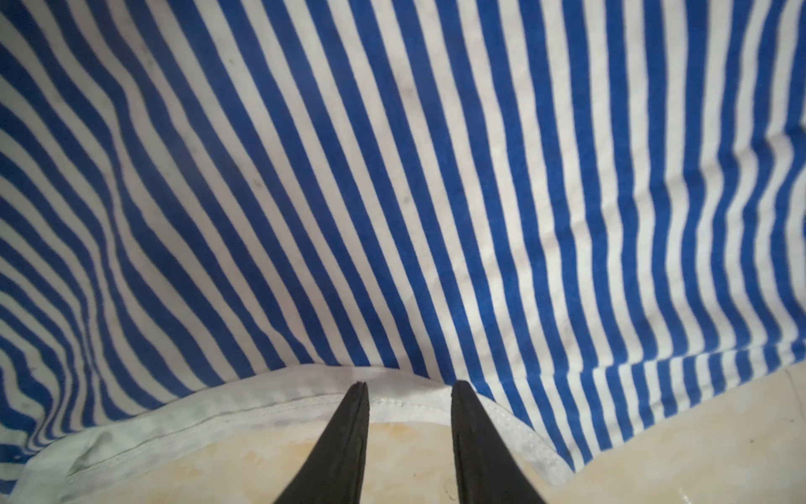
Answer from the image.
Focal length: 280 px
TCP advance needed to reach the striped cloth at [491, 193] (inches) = 1
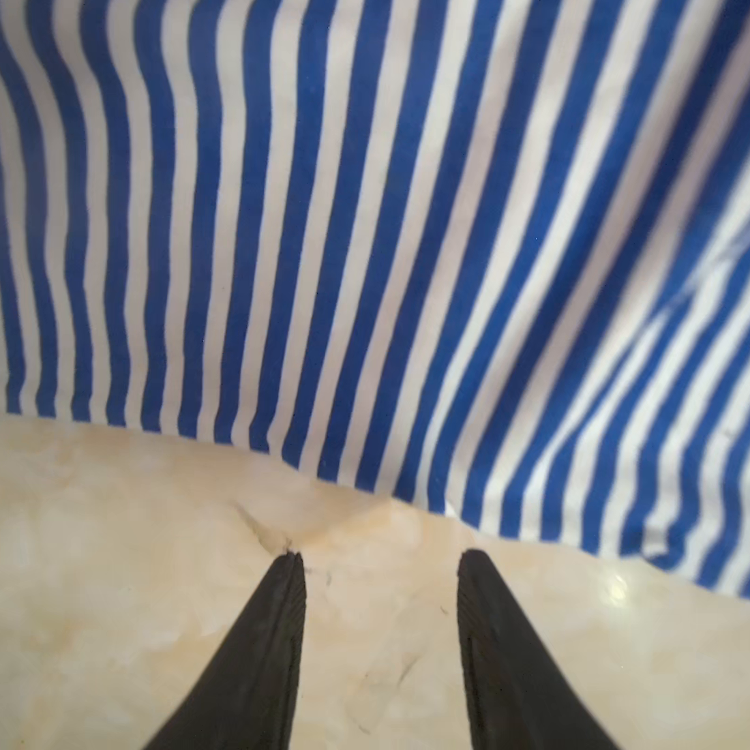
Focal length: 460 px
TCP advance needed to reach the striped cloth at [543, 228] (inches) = 1
